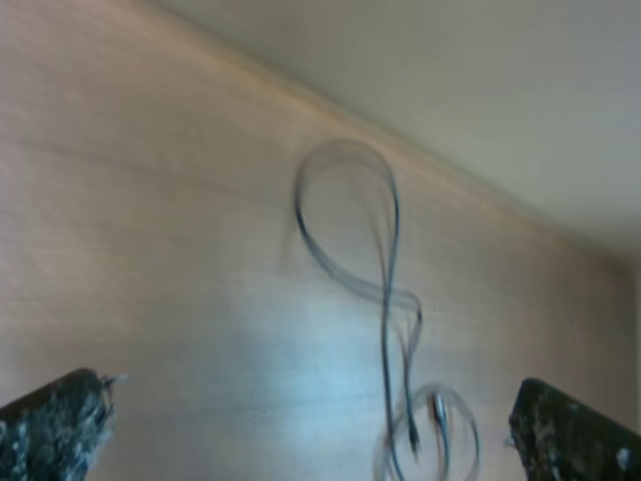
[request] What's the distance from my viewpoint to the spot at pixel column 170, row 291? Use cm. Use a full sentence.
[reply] Looking through the camera, the spot at pixel column 170, row 291 is about 25.5 cm away.
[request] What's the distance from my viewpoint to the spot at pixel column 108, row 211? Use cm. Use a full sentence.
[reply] The range from the camera to the spot at pixel column 108, row 211 is 23.5 cm.
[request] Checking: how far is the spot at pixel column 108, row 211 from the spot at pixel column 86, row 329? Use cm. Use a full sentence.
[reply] The real-world distance between the spot at pixel column 108, row 211 and the spot at pixel column 86, row 329 is approximately 6.4 cm.
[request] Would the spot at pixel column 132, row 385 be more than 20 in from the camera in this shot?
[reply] no
